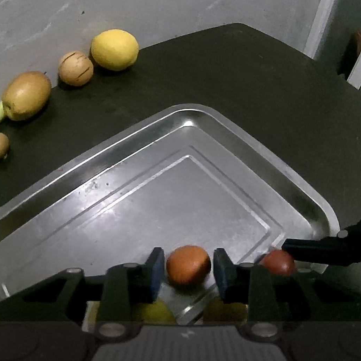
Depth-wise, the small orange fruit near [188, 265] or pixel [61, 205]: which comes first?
small orange fruit near [188, 265]
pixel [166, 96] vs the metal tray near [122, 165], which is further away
pixel [166, 96]
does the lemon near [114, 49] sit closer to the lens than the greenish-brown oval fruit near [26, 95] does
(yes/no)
no
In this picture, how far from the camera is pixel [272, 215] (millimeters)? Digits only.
213
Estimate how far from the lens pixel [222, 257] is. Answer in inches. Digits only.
5.4
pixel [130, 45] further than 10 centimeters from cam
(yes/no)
yes
